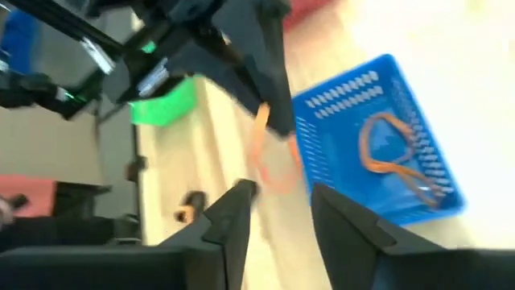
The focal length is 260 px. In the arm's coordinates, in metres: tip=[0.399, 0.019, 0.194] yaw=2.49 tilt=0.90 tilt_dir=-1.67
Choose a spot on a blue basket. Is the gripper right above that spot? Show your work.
Blue basket: pixel (368, 91)
Going straight down, the gripper lands at: (376, 223)
Offset right in the image ≈ 0.018 m, ignoring height (the point only appears left of the landing spot because of the viewpoint)
Offset up in the image ≈ 0.135 m
Image right, in the arm's axes = (cos(yaw), sin(yaw)) = (cos(2.49), sin(2.49)) = (-0.795, 0.606)
Image up, in the arm's axes = (-sin(yaw), cos(yaw)) = (-0.606, -0.795)
Move = offset right * image right + offset up * image up = 0.018 * (-0.795, 0.606) + 0.135 * (-0.606, -0.795) = (-0.096, -0.096) m
New position = tip + move = (0.399, 0.019) + (-0.096, -0.096) = (0.303, -0.077) m
Length of the move = sqrt((-0.096)^2 + (-0.096)^2) = 0.136 m
Lined up (within 0.02 m)? 0.136 >= 0.02, so no
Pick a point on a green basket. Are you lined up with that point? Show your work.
Green basket: pixel (156, 112)
Going straight down, the gripper lands at: (376, 223)
Offset right in the image ≈ -0.306 m
Offset up in the image ≈ 0.190 m
Image right, in the arm's axes = (cos(yaw), sin(yaw)) = (cos(2.49), sin(2.49)) = (-0.795, 0.606)
Image up, in the arm's axes = (-sin(yaw), cos(yaw)) = (-0.606, -0.795)
Move = offset right * image right + offset up * image up = -0.306 * (-0.795, 0.606) + 0.190 * (-0.606, -0.795) = (0.128, -0.336) m
New position = tip + move = (0.399, 0.019) + (0.128, -0.336) = (0.527, -0.317) m
Length of the move = sqrt(0.128^2 + (-0.336)^2) = 0.360 m
Lined up (within 0.02 m)? 0.360 >= 0.02, so no
